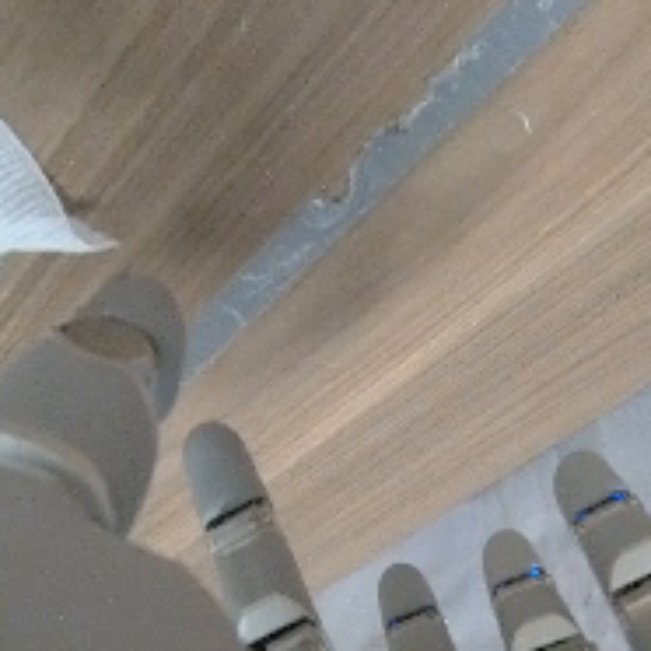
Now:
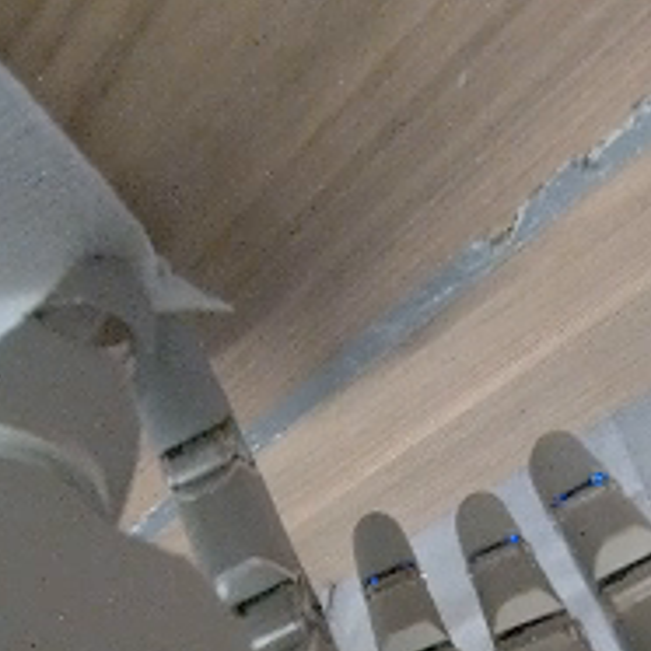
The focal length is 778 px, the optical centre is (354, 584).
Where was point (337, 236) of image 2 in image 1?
[175, 167]
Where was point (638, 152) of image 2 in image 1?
[454, 130]
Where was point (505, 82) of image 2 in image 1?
[288, 34]
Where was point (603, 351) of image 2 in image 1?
[510, 361]
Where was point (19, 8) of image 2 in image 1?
out of view
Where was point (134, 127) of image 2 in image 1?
out of view
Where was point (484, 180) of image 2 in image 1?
[303, 133]
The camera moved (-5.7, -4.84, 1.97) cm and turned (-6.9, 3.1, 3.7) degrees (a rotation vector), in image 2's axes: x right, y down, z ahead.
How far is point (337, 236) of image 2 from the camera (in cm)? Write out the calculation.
Same point in image 1: (175, 167)
Lens distortion: small, but non-square pixels can throw off triangulation
Depth: about 15.6 cm
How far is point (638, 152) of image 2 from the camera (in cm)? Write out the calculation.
Same point in image 1: (454, 130)
Lens distortion: small, but non-square pixels can throw off triangulation
Depth: about 17.9 cm
